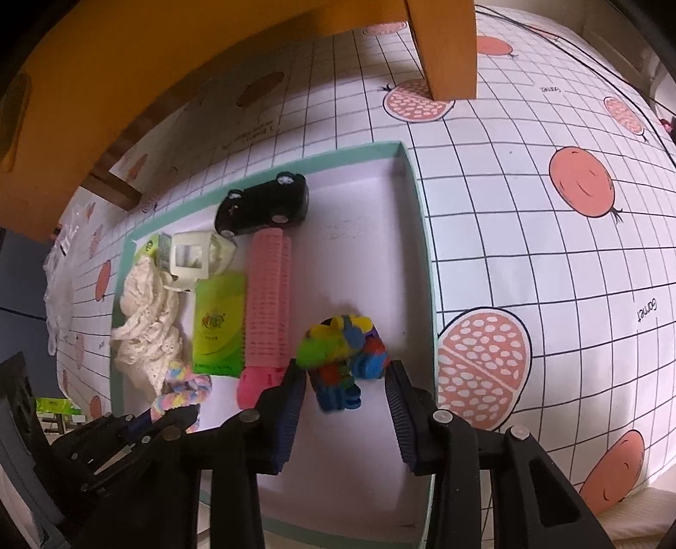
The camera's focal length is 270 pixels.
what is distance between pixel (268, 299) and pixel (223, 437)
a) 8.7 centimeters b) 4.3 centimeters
a) 8.7 centimeters

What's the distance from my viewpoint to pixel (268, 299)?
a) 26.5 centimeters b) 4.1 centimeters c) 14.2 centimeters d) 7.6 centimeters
c) 14.2 centimeters

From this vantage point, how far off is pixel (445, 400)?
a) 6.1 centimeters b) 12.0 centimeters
b) 12.0 centimeters

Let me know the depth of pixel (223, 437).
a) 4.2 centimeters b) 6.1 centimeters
b) 6.1 centimeters

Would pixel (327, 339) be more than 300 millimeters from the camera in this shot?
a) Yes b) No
b) No

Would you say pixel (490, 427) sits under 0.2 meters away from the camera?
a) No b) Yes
b) Yes

